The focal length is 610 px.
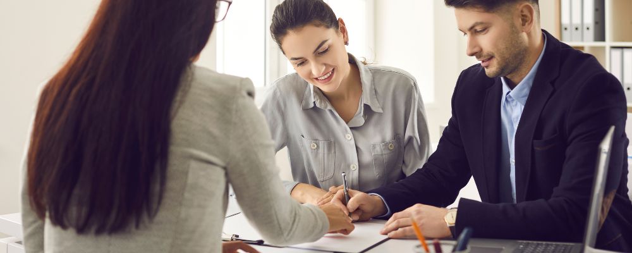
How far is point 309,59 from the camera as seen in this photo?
183 centimetres

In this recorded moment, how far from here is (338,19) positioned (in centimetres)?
198

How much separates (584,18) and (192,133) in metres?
3.40

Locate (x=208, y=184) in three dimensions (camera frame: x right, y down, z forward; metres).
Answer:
(-0.16, 0.08, 0.87)

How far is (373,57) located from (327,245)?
3274 millimetres

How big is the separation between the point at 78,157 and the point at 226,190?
0.73 feet

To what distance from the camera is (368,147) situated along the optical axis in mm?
1925

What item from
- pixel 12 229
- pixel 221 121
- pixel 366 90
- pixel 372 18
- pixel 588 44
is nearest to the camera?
pixel 221 121

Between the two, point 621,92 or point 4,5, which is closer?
point 621,92

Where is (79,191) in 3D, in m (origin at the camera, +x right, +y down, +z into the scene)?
(-0.33, 0.09, 0.85)

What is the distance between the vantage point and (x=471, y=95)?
1646 mm

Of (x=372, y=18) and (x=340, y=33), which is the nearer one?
(x=340, y=33)

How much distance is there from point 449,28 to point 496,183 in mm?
3148

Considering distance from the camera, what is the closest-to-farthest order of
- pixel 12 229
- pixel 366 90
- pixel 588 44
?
pixel 12 229, pixel 366 90, pixel 588 44

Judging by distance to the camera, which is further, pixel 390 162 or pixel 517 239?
pixel 390 162

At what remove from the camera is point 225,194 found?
37.0 inches

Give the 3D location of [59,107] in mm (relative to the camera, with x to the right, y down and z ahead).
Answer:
(-363, -26, 856)

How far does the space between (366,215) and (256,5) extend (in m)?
2.17

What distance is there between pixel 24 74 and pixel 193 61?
56.6 inches

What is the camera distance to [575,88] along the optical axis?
4.46 feet

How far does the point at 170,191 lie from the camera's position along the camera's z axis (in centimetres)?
85

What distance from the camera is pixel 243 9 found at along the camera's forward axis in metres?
3.35

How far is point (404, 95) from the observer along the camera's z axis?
1.95 m
